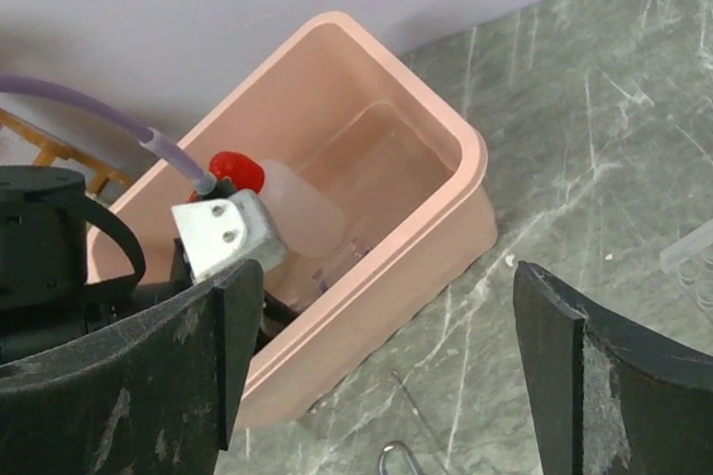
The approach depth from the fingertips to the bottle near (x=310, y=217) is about 21.4 centimeters.
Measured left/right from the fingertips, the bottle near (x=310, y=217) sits 7.9 centimeters left.
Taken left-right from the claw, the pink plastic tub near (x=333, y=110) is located 6.2 centimeters left.
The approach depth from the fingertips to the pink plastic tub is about 29.7 centimeters.
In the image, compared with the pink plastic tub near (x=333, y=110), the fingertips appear lower.
